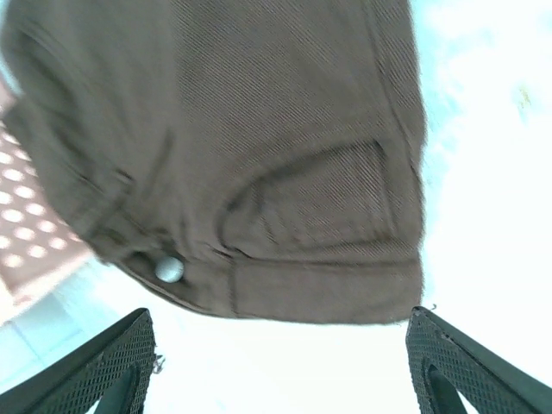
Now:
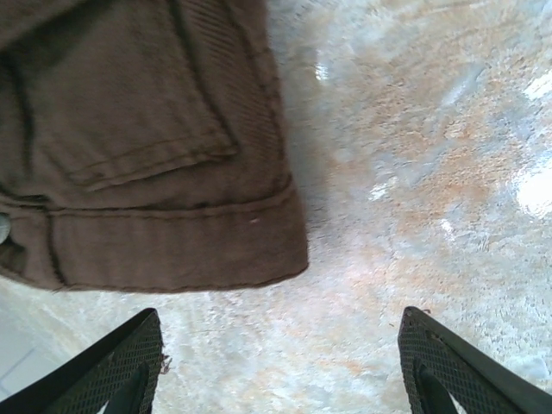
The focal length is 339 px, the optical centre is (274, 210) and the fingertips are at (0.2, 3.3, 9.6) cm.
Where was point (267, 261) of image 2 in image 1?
[397, 305]
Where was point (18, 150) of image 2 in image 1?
[246, 219]
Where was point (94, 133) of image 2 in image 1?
[306, 214]
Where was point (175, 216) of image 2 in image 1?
[341, 270]
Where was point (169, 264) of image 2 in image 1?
[326, 303]
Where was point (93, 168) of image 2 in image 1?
[294, 235]
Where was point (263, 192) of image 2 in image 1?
[406, 260]
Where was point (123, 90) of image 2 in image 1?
[337, 193]
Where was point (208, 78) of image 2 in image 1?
[391, 193]
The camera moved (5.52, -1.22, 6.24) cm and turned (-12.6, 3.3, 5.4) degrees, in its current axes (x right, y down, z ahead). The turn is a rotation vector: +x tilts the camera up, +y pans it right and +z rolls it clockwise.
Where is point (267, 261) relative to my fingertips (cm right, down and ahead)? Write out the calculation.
Match in image 1: (397, 305)
Lens distortion: small
Without the rotation = (397, 305) rotated by (12.6, -3.3, -5.4) degrees = (376, 217)
Shift in x = 376 - 267 = 109 px
Pixels from centre = 376 - 274 = 102 px
Depth = (focal length × move right - pixels from centre × move ahead) / shift = (339 × 5.52 - 102 × 6.24) / 109 = (1871.28 - 636.48) / 109 = 1234.8 / 109 = 11.3 cm
Right of the camera = (x - centre x) × depth / focal length = (267 - 274) × 11.3 / 339 = -0.2 cm
Down from the camera = (y - centre y) × depth / focal length = (261 - 210) × 11.3 / 339 = 1.7 cm
From the fingertips = (right, down, depth) - fingertips = (-0.2, 1.7, 11.3) - (0.2, 3.3, 9.6) = (-0.4, -1.6, 1.7) cm
Between the fingers? no
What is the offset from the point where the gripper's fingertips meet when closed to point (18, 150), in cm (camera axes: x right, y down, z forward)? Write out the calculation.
Match in image 1: (246, 219)
Lens distortion: small
Without the rotation = (246, 219) rotated by (12.6, -3.3, -5.4) degrees = (223, 147)
Shift in x = 223 - 18 = 205 px
Pixels from centre = 223 - 274 = -51 px
Depth = (focal length × move right - pixels from centre × move ahead) / shift = (339 × 5.52 - (-51) × 6.24) / 205 = (1871.28 - (-318.24)) / 205 = 2189.52 / 205 = 10.7 cm
Right of the camera = (x - centre x) × depth / focal length = (18 - 274) × 10.7 / 339 = -8.1 cm
Down from the camera = (y - centre y) × depth / focal length = (150 - 210) × 10.7 / 339 = -1.9 cm
From the fingertips = (right, down, depth) - fingertips = (-8.1, -1.9, 10.7) - (0.2, 3.3, 9.6) = (-8.3, -5.2, 1.1) cm
Between the fingers? no
